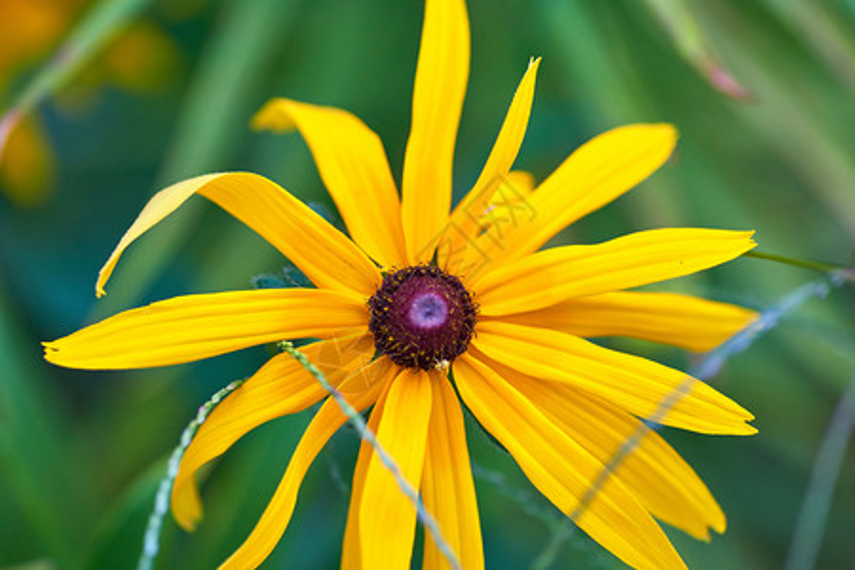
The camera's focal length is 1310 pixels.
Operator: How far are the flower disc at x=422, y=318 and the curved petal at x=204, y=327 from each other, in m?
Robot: Roughly 0.030 meters
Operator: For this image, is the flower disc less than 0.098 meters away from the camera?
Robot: No
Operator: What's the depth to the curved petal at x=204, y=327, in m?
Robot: Roughly 0.175 meters
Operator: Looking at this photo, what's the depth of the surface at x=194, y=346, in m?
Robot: Roughly 0.175 meters
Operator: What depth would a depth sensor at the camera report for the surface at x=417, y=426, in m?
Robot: Roughly 0.177 meters
